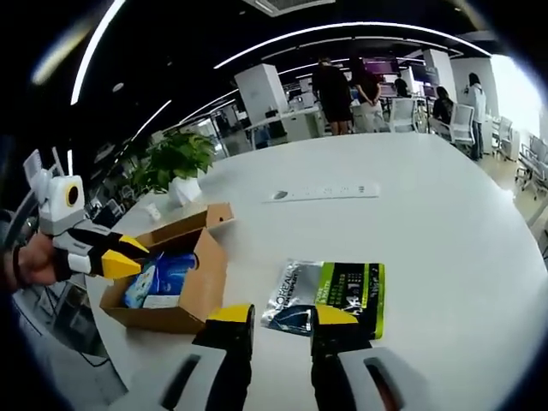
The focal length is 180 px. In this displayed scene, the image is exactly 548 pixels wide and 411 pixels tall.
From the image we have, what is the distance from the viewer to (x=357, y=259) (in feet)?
0.837

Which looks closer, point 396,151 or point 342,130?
point 396,151

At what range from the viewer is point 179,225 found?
17.75 inches

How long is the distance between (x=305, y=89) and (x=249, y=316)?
6.348 meters

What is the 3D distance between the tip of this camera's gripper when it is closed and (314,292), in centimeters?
12.2

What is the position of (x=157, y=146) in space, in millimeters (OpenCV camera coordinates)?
(-440, -258, 494)

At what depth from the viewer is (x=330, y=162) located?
58.0 centimetres

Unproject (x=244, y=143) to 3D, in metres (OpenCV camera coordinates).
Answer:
(-1.124, -2.338, 5.139)

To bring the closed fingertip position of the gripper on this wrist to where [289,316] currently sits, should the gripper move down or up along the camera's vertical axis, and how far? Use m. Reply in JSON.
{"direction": "down", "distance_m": 0.073}

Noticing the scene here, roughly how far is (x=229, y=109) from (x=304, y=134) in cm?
378.6

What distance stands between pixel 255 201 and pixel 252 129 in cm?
391.3

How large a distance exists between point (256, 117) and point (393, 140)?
17.416 feet

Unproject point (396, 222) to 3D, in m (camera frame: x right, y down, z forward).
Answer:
(0.211, 0.005, 0.284)

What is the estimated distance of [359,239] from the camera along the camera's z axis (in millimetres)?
287

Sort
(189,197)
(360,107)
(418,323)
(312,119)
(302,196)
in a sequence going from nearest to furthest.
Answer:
(418,323) < (302,196) < (189,197) < (360,107) < (312,119)

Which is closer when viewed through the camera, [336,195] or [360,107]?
[336,195]

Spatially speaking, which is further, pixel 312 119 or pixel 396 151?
pixel 312 119

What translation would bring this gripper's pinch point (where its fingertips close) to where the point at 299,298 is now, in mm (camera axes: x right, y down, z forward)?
(14, 54, 106)

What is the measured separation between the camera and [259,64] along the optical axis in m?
3.881

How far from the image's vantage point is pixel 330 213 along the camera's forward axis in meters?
0.364

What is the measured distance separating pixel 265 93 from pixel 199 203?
5.288m

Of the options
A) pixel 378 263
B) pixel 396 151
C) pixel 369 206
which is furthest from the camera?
pixel 396 151

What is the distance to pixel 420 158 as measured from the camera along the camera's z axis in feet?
1.429

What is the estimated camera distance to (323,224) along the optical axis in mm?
344

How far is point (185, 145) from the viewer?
59.0cm

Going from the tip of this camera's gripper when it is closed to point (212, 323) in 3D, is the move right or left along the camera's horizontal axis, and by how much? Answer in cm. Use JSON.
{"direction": "left", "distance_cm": 4.0}

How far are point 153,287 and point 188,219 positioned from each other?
232 mm
